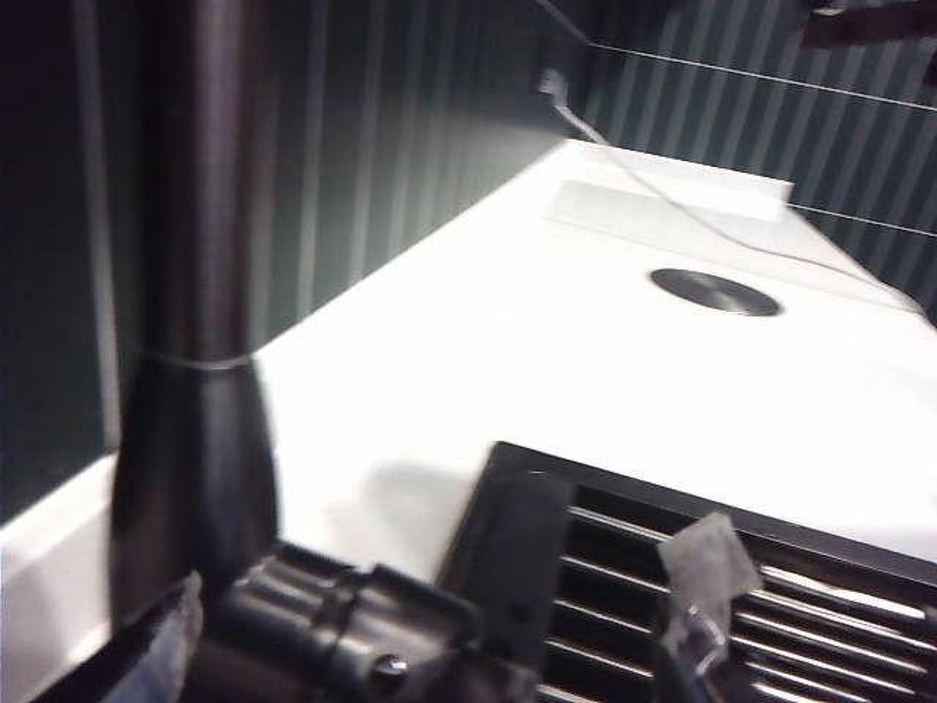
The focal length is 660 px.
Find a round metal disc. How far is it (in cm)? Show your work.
Location: (704, 289)
Edge pixels: (650, 275), (779, 308)
Span in the image = sqrt((779 - 650)^2 + (308 - 275)^2) = 133 px
Real span ≈ 16.1 cm
Distance from the camera = focal length * real span / span in the image = 660 * 16.1 / 133 = 79.9 cm
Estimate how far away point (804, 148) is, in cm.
173.4
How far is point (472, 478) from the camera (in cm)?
37.4
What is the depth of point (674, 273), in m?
0.896
